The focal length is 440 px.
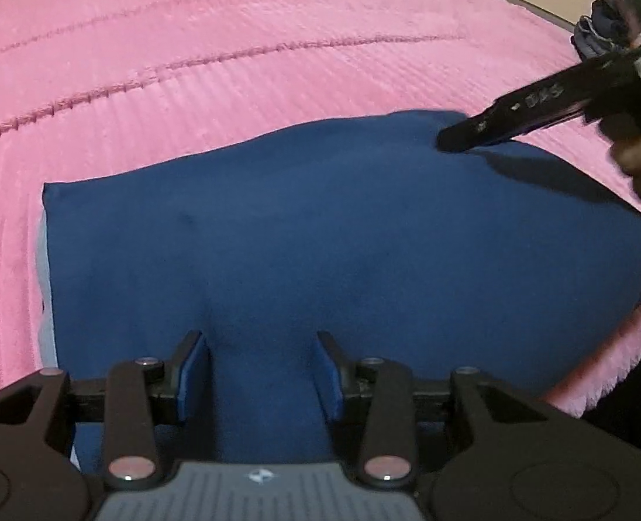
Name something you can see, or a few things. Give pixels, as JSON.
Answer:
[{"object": "folded navy blue garment", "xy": [357, 240]}, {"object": "pink bed", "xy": [152, 52]}]

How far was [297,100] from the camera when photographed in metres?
0.36

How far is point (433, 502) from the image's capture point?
2.16 inches

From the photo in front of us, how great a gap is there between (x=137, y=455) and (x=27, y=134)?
34.6 cm

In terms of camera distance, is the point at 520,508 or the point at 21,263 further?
the point at 21,263

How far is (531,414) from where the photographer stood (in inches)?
3.06

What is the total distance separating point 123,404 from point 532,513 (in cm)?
7.7

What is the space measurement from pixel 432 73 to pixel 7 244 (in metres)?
0.45

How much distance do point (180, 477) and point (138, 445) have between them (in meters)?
0.01

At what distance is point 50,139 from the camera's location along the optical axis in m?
0.29

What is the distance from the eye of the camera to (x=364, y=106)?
366mm

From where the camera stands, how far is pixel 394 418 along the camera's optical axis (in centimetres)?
8.0

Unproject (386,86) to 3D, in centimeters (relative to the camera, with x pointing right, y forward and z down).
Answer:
(7.0, 40.7, -17.2)

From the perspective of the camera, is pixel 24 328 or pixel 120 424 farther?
pixel 24 328

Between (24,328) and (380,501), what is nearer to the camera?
(380,501)

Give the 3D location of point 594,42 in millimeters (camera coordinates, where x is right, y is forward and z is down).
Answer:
(539, 630, -402)

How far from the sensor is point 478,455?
0.210 ft

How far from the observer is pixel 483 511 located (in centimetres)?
5.2
